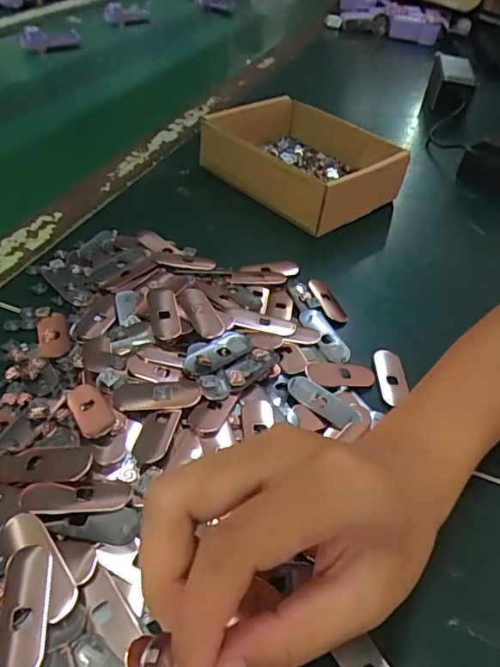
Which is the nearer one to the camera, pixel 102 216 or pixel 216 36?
pixel 102 216

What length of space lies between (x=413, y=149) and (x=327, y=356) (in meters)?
0.424

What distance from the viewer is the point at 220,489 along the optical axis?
167 millimetres

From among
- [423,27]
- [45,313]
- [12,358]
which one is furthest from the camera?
[423,27]

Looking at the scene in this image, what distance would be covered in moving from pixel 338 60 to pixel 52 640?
111.2 centimetres

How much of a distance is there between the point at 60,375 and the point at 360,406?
183mm

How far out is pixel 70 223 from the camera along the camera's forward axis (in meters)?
0.455

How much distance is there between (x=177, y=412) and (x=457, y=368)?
153 millimetres

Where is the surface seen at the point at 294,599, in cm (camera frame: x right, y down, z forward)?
(1.4, 8.6, 17.0)

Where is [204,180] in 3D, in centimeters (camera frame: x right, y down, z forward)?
(-4.7, -15.6, 53.9)

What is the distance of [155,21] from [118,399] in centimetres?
119.4

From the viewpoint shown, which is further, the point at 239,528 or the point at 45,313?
the point at 45,313

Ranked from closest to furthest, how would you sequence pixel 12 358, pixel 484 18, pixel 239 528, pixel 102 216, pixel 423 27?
1. pixel 239 528
2. pixel 12 358
3. pixel 102 216
4. pixel 423 27
5. pixel 484 18

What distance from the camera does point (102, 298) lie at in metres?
0.377

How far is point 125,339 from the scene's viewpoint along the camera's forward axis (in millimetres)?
342

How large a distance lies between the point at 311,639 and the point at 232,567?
40 mm

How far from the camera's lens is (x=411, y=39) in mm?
1057

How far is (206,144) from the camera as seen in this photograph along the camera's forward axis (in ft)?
1.730

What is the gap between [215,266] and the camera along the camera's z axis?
0.416 metres

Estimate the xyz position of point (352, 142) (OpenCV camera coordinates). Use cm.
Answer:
(11.0, -20.5, 56.7)

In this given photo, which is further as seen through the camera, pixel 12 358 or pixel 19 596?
pixel 12 358

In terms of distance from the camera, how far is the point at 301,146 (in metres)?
0.592

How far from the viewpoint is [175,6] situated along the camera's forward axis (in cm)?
117.1
